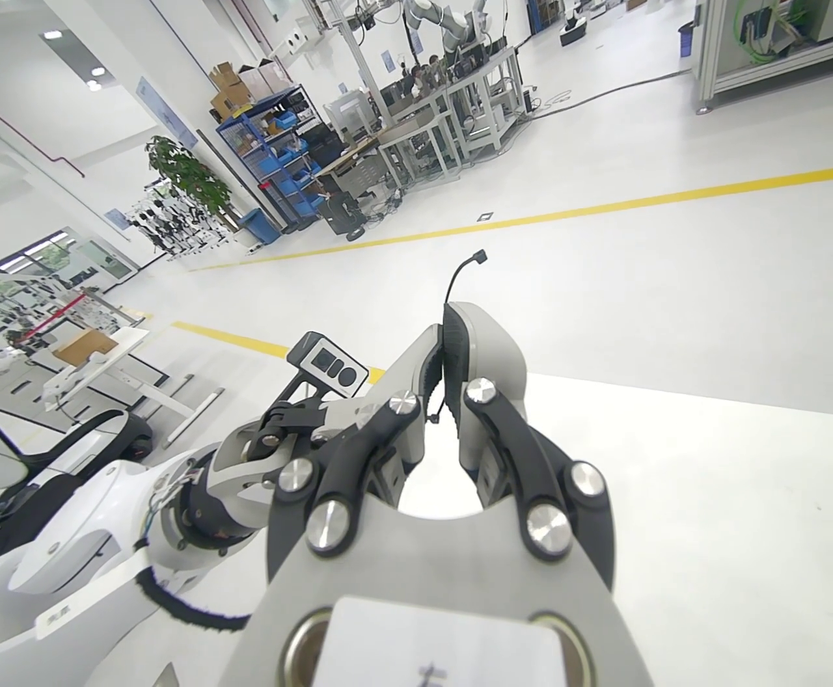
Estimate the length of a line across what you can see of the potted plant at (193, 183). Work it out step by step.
True span: about 50.7 cm
Endpoints: (186, 193), (206, 167)
Span in pixels = sqrt((206 - 186)^2 + (193 - 167)^2) = 33 px
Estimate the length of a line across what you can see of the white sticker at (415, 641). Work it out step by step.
True span: about 3.4 cm
Endpoints: (325, 641), (558, 641)
Span in pixels = 558 - 325 = 233 px
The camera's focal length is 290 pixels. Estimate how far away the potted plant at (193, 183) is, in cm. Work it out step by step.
Depth = focal length * true span / span in pixels = 290 * 50.7 / 33 = 445.5 cm
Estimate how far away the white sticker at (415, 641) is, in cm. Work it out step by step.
Depth = focal length * true span / span in pixels = 290 * 3.4 / 233 = 4.2 cm
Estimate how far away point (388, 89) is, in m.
3.729
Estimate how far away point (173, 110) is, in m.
3.840
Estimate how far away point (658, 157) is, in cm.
200.9
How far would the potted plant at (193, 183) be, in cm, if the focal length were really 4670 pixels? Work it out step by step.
Depth = focal length * true span / span in pixels = 4670 * 50.7 / 33 = 7174.8 cm
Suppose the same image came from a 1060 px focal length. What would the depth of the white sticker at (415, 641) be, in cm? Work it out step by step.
Depth = focal length * true span / span in pixels = 1060 * 3.4 / 233 = 15.5 cm
